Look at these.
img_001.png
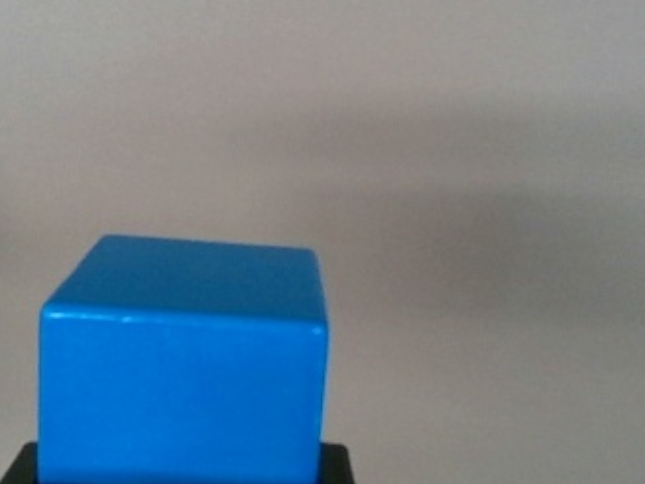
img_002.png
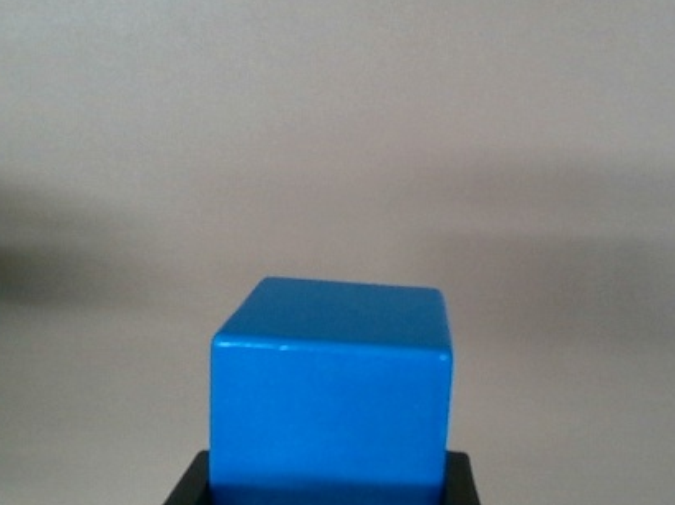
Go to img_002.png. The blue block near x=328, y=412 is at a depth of thirteen centimetres.
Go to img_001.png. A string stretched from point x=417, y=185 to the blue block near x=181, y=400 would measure thirty-three centimetres.
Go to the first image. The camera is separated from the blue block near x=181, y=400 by thirteen centimetres.
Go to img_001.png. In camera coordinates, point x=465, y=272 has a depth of forty-seven centimetres.
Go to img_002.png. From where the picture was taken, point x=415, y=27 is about forty centimetres away.
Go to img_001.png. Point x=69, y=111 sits forty-two centimetres from the camera.
